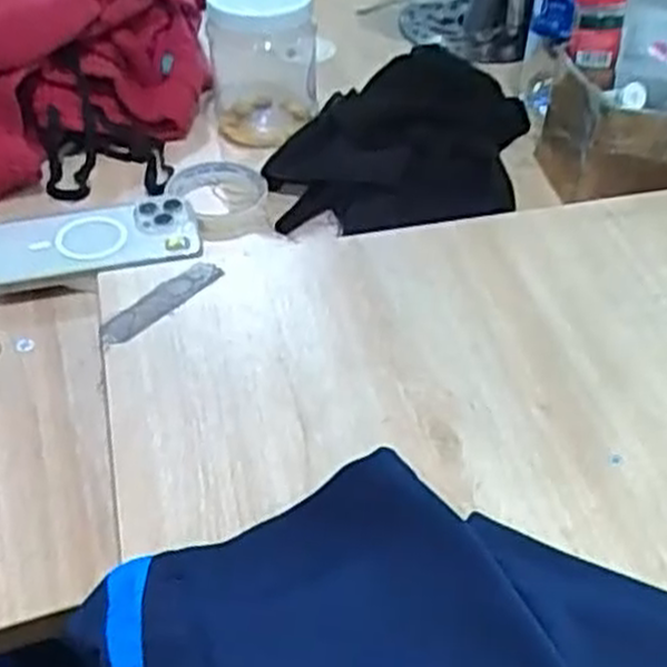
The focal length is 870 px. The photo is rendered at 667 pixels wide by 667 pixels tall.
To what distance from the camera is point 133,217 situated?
0.71m

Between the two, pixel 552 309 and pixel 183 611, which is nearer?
pixel 183 611

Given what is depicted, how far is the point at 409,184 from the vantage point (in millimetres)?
753

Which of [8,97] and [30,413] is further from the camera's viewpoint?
[8,97]

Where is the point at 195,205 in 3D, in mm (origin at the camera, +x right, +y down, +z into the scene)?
(-118, -108, 766)

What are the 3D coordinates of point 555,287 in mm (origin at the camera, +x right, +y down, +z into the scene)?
(156, -31, 619)

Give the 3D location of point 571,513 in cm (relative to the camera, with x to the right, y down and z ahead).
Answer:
(13.0, 9.8, 46.6)

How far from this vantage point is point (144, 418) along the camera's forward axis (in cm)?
52.7

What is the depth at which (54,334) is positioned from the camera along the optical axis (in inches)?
25.25

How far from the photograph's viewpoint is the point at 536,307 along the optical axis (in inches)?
23.64

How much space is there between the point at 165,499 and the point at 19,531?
4.11 inches

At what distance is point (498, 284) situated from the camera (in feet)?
2.03

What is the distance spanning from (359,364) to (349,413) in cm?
4.2

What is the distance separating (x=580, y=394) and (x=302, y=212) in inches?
12.27

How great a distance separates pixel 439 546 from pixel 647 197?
14.82 inches

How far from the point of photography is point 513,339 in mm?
578

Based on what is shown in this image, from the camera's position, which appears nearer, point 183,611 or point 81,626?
point 183,611

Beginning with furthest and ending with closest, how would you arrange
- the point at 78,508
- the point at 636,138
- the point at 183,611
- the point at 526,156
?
the point at 526,156 → the point at 636,138 → the point at 78,508 → the point at 183,611

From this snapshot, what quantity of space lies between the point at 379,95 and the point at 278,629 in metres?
0.53

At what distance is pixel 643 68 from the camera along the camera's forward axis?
703mm

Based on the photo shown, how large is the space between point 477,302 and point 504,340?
1.59 inches

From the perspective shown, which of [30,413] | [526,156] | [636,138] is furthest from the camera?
[526,156]

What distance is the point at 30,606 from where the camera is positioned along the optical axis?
47.6 centimetres
